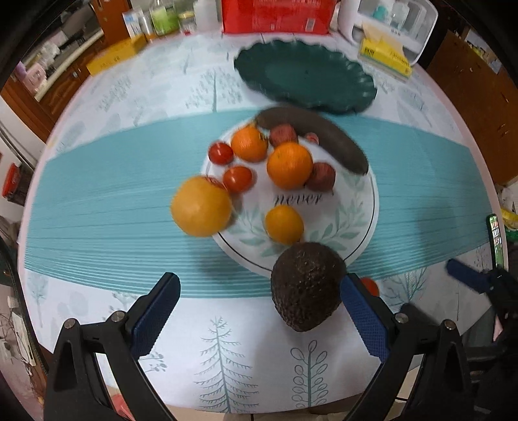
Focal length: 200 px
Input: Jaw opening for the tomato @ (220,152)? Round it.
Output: 0.03 meters
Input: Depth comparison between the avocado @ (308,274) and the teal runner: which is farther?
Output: the teal runner
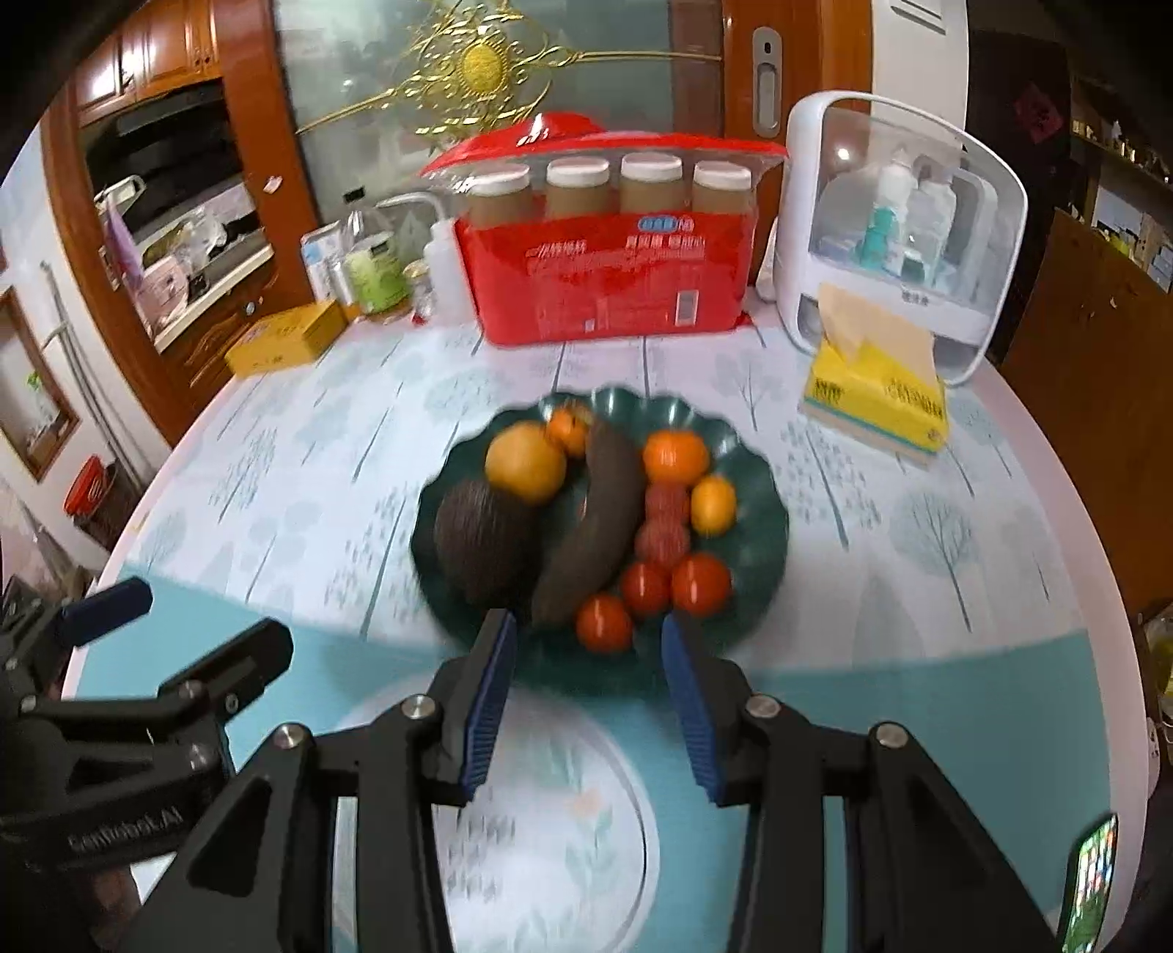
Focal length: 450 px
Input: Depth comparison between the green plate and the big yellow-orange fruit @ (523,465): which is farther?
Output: the big yellow-orange fruit
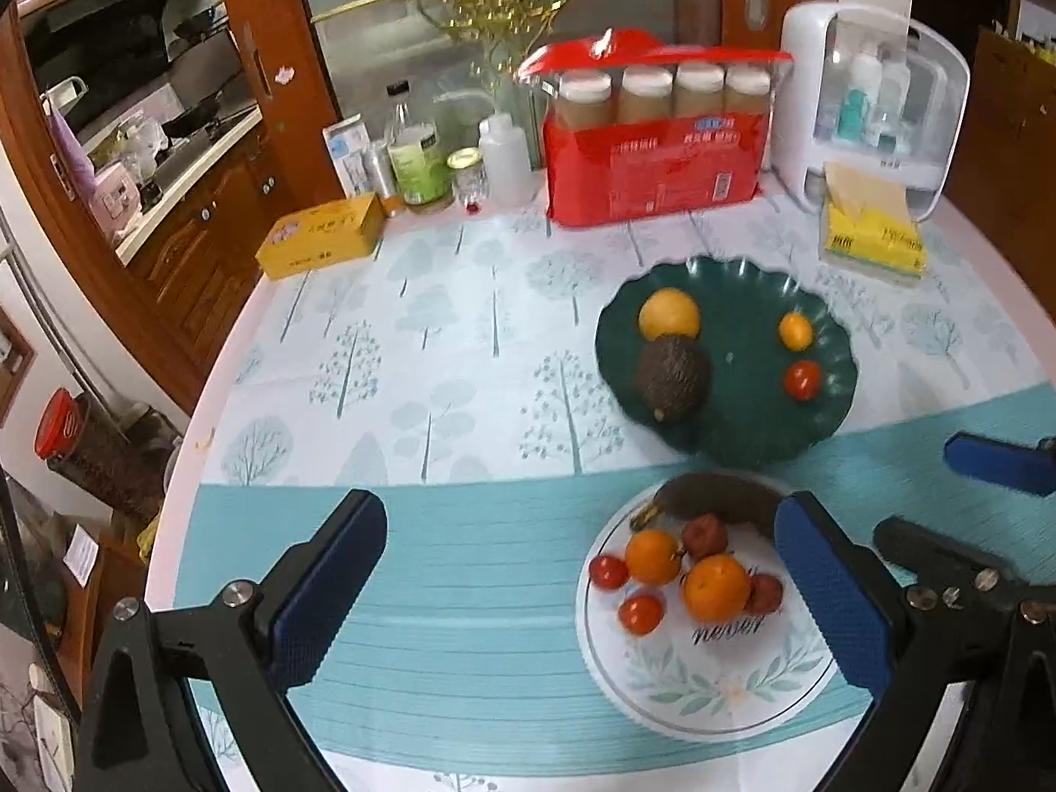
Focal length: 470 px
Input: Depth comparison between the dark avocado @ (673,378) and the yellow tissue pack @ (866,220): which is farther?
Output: the yellow tissue pack
